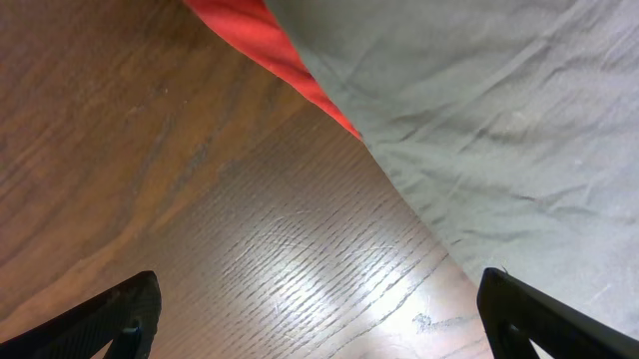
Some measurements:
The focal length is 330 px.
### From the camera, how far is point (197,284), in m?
around 0.230 metres

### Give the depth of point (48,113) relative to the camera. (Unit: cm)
around 19.5 centimetres

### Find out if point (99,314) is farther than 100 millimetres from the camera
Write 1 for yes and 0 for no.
0

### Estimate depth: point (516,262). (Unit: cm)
around 23.4 centimetres

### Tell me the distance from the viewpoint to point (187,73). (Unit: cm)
around 19.5 centimetres

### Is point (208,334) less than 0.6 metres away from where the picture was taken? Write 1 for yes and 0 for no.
1

